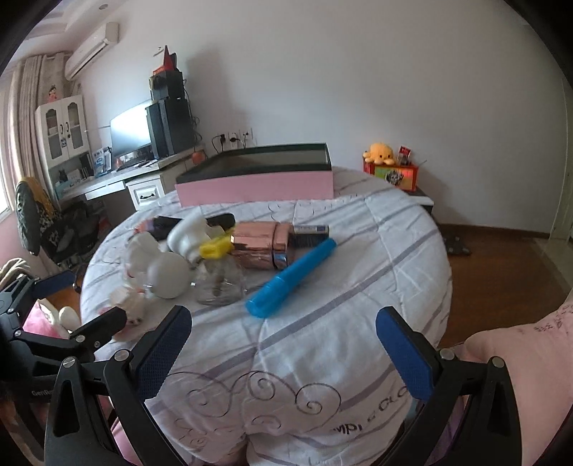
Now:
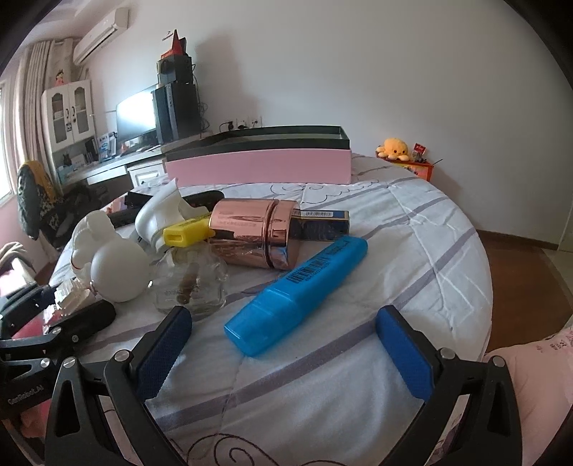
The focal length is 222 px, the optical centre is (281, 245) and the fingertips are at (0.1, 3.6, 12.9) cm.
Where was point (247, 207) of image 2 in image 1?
[258, 228]
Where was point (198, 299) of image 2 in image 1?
[227, 292]
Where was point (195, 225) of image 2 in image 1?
[223, 242]
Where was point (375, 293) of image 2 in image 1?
[346, 280]
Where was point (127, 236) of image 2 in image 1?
[163, 250]
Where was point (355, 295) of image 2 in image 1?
[332, 281]
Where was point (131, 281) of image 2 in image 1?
[179, 283]
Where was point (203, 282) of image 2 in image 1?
[229, 281]
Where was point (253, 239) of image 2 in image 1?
[262, 250]
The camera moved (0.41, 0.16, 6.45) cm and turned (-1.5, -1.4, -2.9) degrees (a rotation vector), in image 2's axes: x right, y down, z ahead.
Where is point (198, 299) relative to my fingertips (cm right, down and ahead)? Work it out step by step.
Match in image 1: (227, 292)
Lens distortion: small
Corrected for the turn = (227, 292) rotated by (1.5, 1.4, 2.9) degrees = (231, 283)
Parallax in x = 231 - 198 = 33 px
Pixels from centre = 231 - 281 = -50 px
Depth = (focal length · move right - pixels from centre · move ahead) / parallax = (222 · 0.41 - (-50) · 6.45) / 33 = (91.02 - (-322.5)) / 33 = 413.52 / 33 = 12.5 cm
Right of the camera ≈ -5.0 cm
Down from the camera ≈ 3.3 cm
From the fingertips = (right, down, depth) - fingertips = (-5.0, 3.3, 12.5) - (0.1, 3.6, 12.9) = (-5.1, -0.3, -0.4) cm
Between the fingers? no
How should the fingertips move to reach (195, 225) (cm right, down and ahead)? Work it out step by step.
Match in image 1: (223, 242)
Lens distortion: small
Corrected for the turn = (223, 242) rotated by (1.5, 1.4, 2.9) degrees = (229, 233)
Parallax in x = 229 - 195 = 34 px
Pixels from centre = 229 - 281 = -52 px
Depth = (focal length · move right - pixels from centre · move ahead) / parallax = (222 · 0.41 - (-52) · 6.45) / 34 = (91.02 - (-335.4)) / 34 = 426.42 / 34 = 12.5 cm
Right of the camera ≈ -5.2 cm
Down from the camera ≈ -1.2 cm
From the fingertips = (right, down, depth) - fingertips = (-5.2, -1.2, 12.5) - (0.1, 3.6, 12.9) = (-5.3, -4.8, -0.4) cm
Between the fingers? no
